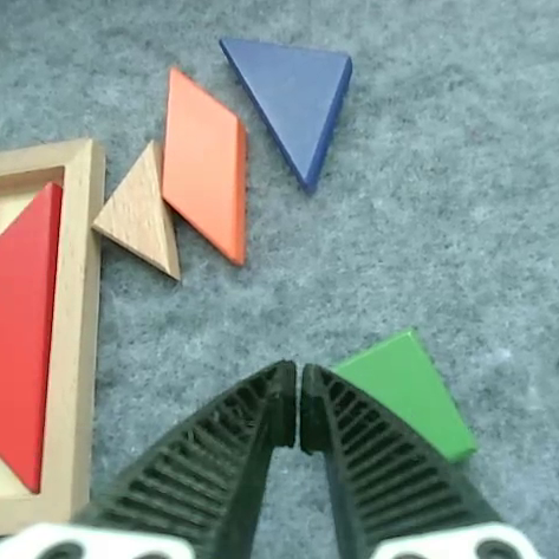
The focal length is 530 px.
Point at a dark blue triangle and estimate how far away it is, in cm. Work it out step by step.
Location: (297, 85)
Endpoints: (263, 117), (351, 66)
Apparent size = sqrt((351 - 263)^2 + (117 - 66)^2) = 102 px
Real size: about 3.3 cm
Depth = focal length * real size / apparent size = 530 * 3.3 / 102 = 17.1 cm
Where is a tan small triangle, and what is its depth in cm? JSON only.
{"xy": [134, 219], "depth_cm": 16.5}
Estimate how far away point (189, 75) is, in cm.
19.1
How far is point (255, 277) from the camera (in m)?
0.163
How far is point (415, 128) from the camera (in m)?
0.171
